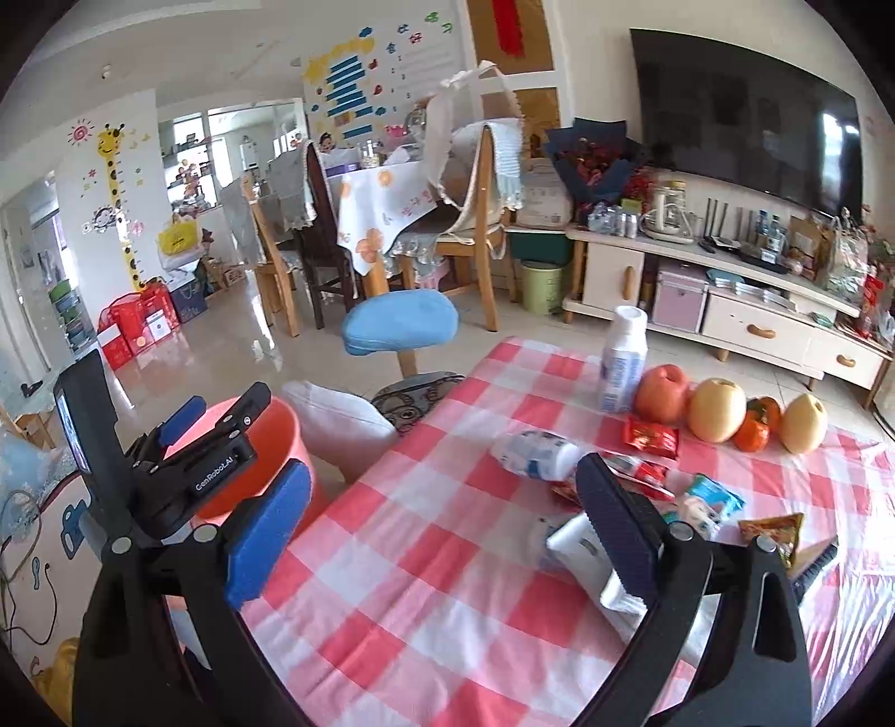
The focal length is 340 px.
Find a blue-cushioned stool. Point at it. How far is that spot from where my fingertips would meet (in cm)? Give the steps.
Where the fingertips would meet: pixel (444, 459), depth ≈ 12.9 cm
Blue-cushioned stool: pixel (402, 321), depth ≈ 75.2 cm
Forward = object depth − fingertip depth = 75.2 − 12.9 = 62.3 cm
Right of the fingertips ≈ -8.9 cm
Down from the fingertips ≈ -13.1 cm
Total distance = √(forward² + right² + down²) = √(62.3² + (-8.9)² + (-13.1)²) = 64.3 cm
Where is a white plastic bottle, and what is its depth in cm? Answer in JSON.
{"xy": [622, 362], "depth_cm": 35.6}
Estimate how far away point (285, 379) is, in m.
1.433
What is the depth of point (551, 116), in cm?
125.8
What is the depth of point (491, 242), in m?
1.490
